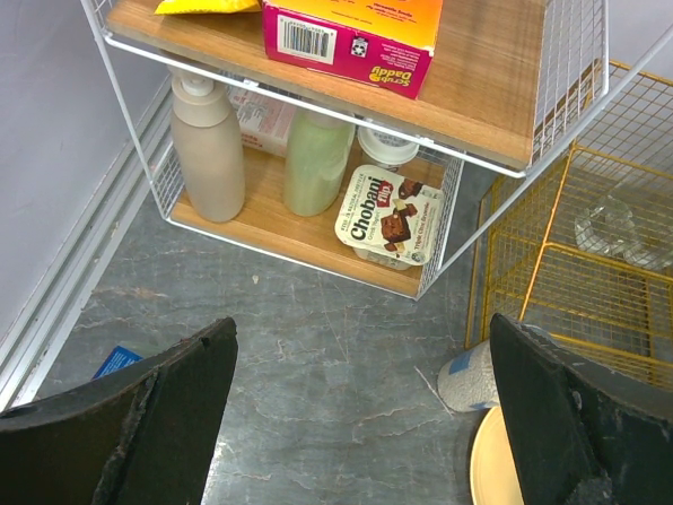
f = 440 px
Operator: In the picture, is moving to the bottle @ (204,124) from the centre a move towards or away from the left edge?
Robot: towards
Operator: Would the NumPy slice img[:, img.shape[1] // 2:] include the bottle @ (204,124)?
Robot: no
